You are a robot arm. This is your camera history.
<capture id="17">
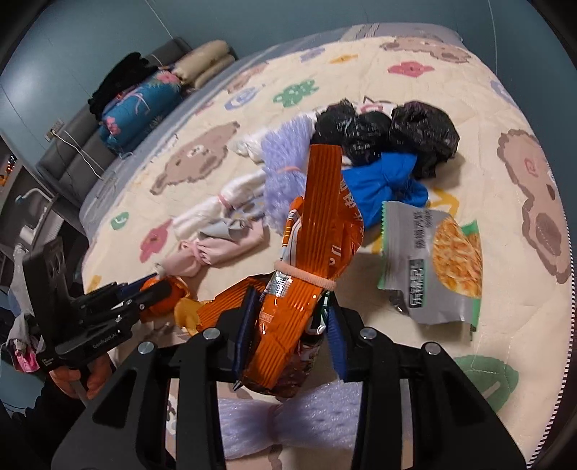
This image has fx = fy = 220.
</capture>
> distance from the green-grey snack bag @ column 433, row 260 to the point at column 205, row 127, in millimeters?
562 millimeters
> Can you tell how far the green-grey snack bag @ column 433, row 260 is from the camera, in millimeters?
92 millimeters
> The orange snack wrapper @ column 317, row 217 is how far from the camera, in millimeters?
89 millimeters
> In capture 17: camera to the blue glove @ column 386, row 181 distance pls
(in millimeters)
148 millimeters
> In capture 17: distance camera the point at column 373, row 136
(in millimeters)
171 millimeters
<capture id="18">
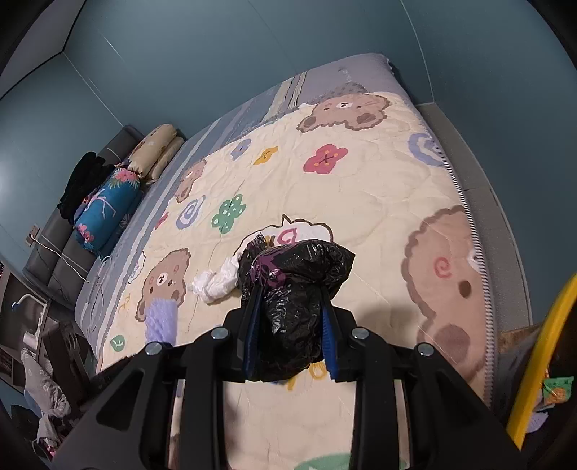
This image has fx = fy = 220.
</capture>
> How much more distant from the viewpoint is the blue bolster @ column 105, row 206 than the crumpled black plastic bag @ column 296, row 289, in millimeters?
954 millimeters
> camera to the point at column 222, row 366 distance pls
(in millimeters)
65 millimeters
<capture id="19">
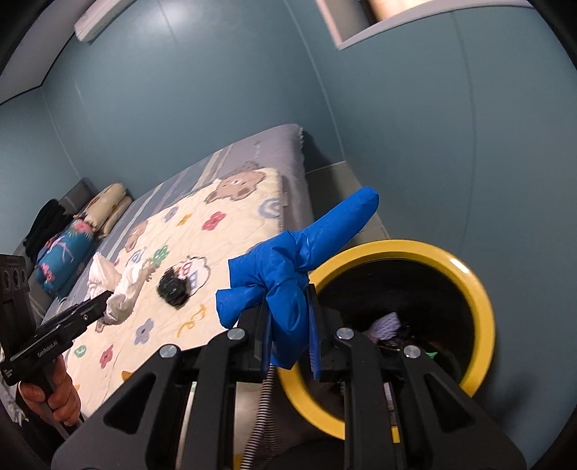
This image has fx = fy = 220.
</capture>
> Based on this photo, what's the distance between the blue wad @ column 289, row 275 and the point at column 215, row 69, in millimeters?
1771 millimeters
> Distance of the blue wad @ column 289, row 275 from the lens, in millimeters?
104 millimeters
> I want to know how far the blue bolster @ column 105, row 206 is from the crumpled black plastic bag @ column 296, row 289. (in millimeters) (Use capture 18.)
1549 millimeters
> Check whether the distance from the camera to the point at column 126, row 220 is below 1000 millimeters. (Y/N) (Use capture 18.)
N
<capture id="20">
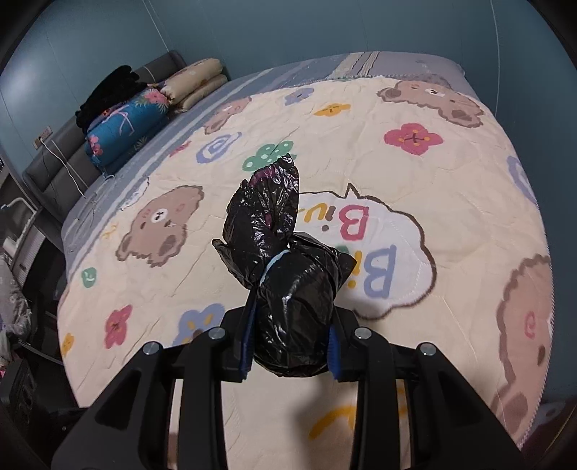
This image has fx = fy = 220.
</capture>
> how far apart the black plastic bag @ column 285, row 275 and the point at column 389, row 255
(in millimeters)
124 millimeters
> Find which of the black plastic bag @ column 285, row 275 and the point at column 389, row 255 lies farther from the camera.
the point at column 389, row 255
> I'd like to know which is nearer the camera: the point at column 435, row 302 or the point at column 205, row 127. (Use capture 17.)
the point at column 435, row 302
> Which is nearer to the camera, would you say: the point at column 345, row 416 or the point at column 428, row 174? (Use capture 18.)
the point at column 345, row 416
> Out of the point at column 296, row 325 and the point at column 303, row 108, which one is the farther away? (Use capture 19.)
the point at column 303, row 108
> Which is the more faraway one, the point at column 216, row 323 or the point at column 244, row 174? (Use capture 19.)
the point at column 244, row 174
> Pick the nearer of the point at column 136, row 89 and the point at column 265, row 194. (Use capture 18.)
the point at column 265, row 194
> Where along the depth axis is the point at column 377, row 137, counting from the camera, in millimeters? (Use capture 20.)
280 millimeters
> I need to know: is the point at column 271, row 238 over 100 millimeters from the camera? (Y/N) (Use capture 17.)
Y
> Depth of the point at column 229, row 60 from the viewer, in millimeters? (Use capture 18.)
1180 millimeters
